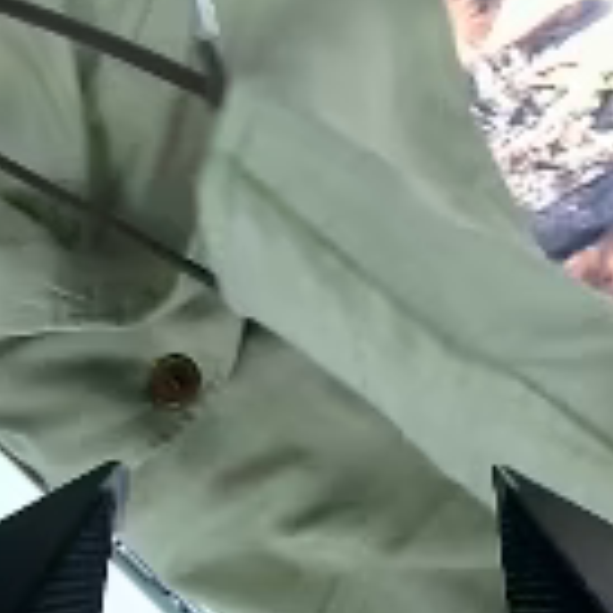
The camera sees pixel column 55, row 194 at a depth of 18 inches.
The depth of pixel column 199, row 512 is 19 inches.
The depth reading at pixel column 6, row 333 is 18 inches.
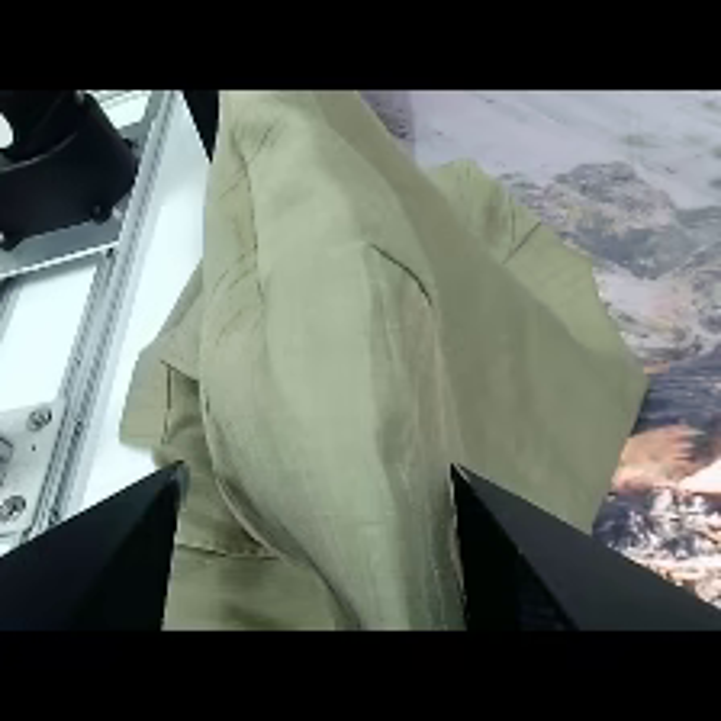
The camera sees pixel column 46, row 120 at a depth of 26 inches.
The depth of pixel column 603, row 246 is 19 inches.
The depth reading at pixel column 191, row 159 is 29 inches.
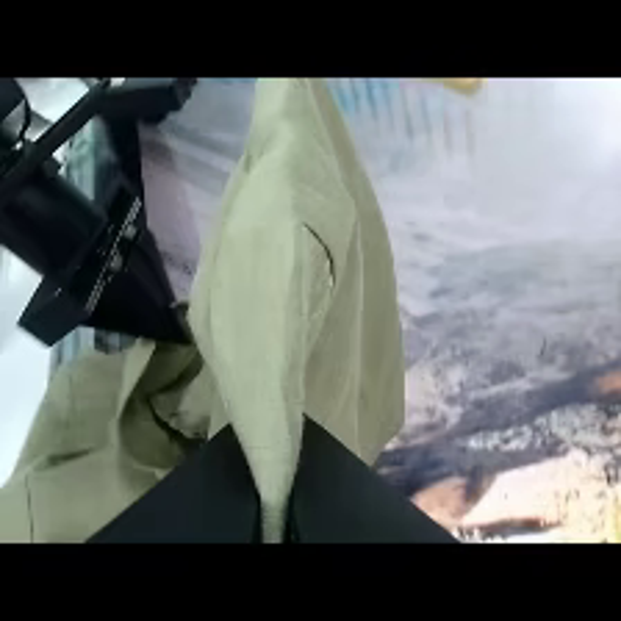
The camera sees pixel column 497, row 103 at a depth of 28 inches.
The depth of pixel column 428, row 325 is 22 inches.
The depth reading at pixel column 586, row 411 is 19 inches.
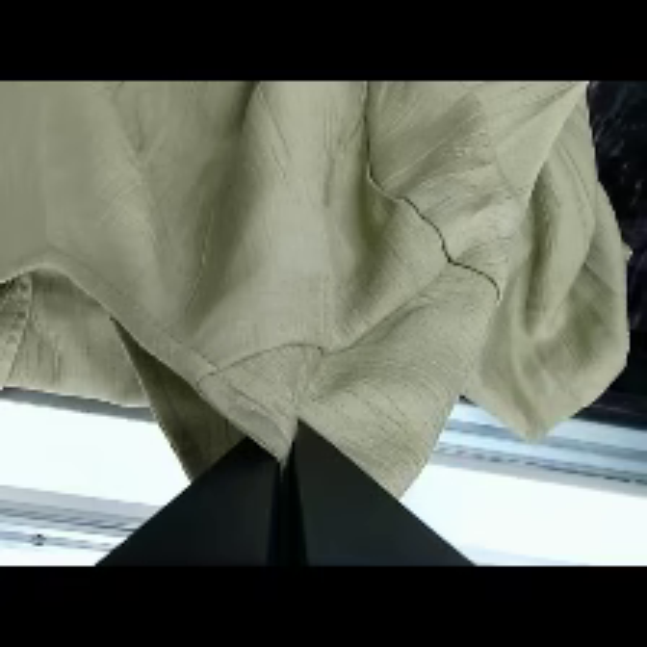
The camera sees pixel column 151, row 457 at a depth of 17 inches.
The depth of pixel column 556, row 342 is 15 inches.
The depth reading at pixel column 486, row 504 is 18 inches.
